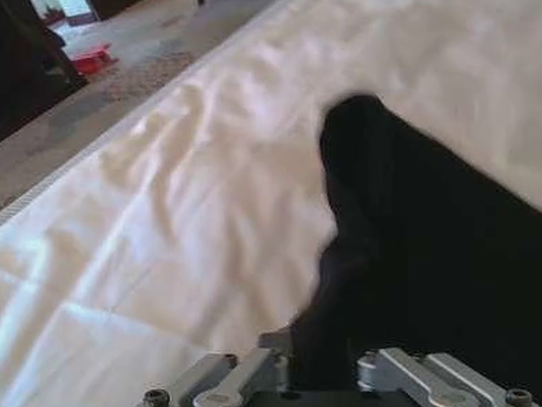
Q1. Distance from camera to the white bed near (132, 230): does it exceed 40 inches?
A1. no

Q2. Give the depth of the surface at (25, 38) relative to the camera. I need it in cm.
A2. about 315.1 centimetres

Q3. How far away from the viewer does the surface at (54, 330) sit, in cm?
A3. about 41.9 centimetres

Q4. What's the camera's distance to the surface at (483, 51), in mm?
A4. about 533 millimetres

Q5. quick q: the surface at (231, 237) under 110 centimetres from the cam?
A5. yes

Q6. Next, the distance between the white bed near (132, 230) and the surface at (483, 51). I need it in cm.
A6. about 38.1 centimetres

